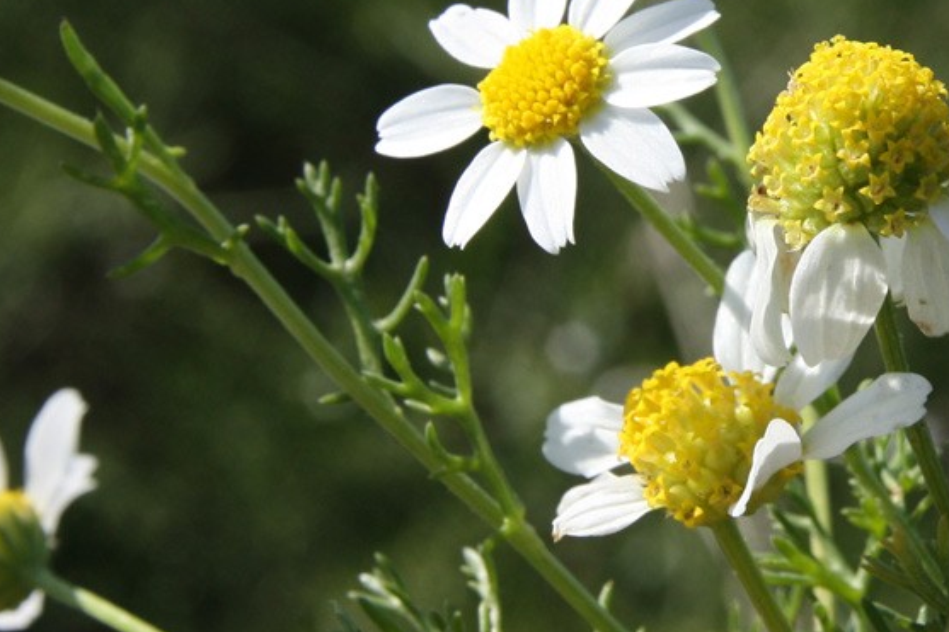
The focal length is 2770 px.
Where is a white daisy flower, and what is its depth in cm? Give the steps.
Location: (714, 430)
Opposite edges: (554, 464), (922, 379)
Span in the image = √((922 - 554)² + (464 - 379)²) = 378 px
Real span ≈ 2.7 cm
Distance from the camera = focal length · real span / span in the image = 2770 · 2.7 / 378 = 19.8 cm
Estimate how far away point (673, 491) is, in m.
0.20
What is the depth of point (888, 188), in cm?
19.1
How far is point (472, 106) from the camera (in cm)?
21.9
